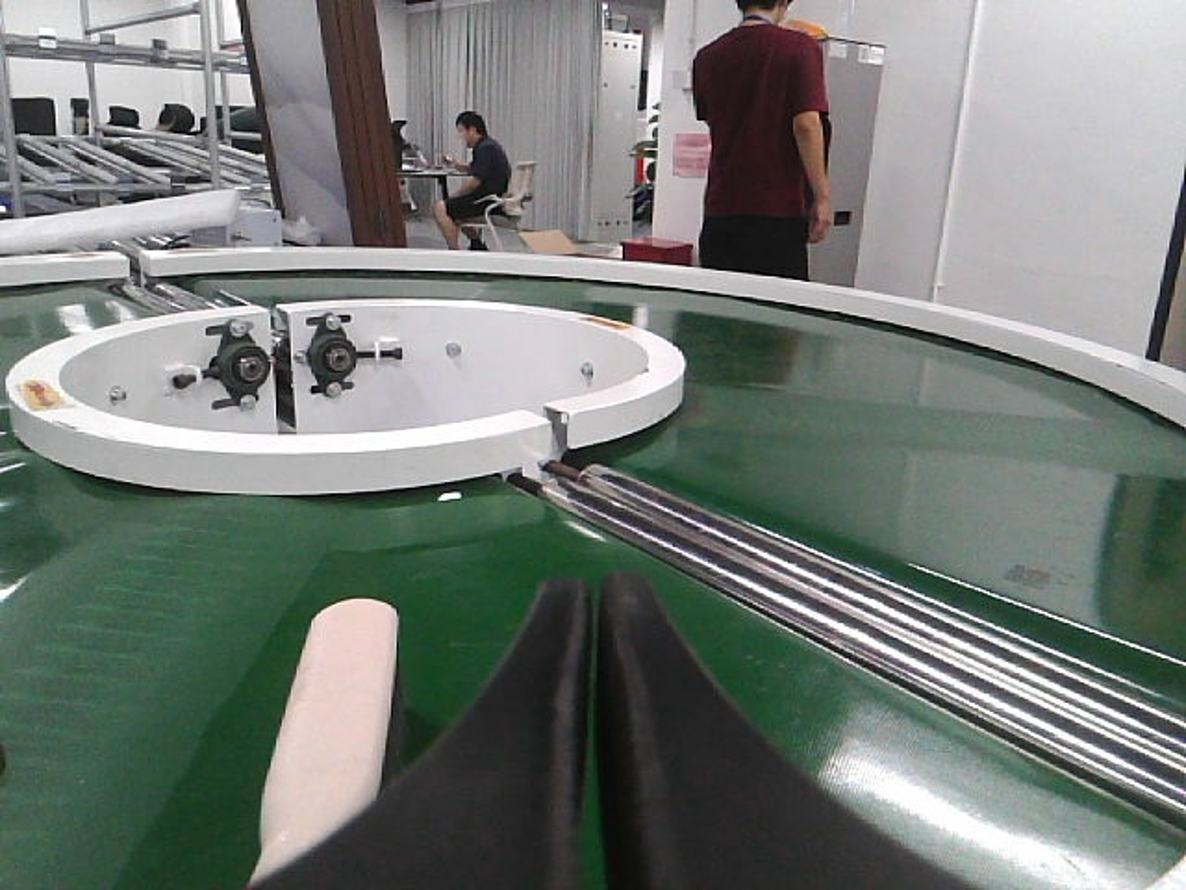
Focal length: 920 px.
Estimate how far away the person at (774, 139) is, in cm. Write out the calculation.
Physical size ≈ 37.5 cm
Edges: (710, 142), (827, 138)
Apparent size = √((827 - 710)² + (142 - 138)²) = 117 px
Distance from the camera = focal length × physical size / apparent size = 920 × 37.5 / 117 = 294.9 cm
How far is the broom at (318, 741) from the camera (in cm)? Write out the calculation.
Physical size ≈ 3.9 cm
Edges: (279, 733), (384, 756)
Apparent size = √((384 - 279)² + (756 - 733)²) = 107 px
Distance from the camera = focal length × physical size / apparent size = 920 × 3.9 / 107 = 33.5 cm
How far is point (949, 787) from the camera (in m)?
0.39
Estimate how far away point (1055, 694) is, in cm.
46.1
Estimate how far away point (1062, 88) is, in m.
3.12
